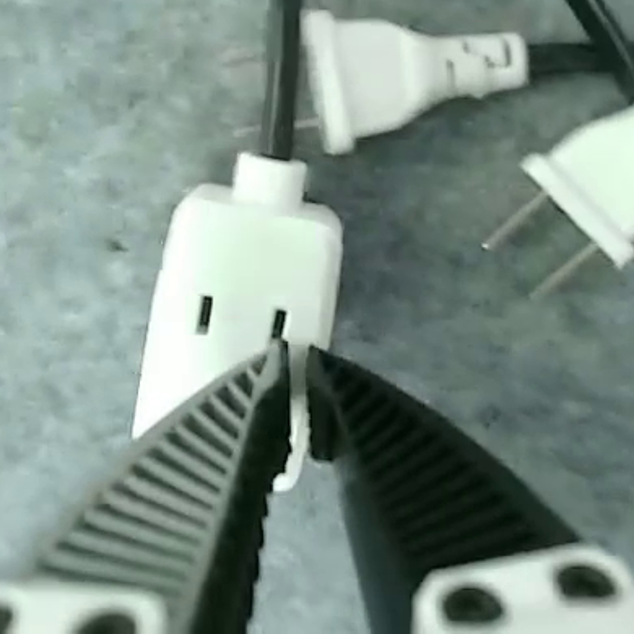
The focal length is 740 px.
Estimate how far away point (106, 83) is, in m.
0.128
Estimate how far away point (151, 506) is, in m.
0.084
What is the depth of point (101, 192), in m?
0.131
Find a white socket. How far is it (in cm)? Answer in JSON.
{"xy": [226, 295], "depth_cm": 11.7}
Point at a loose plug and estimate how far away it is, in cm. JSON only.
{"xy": [403, 73], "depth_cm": 11.8}
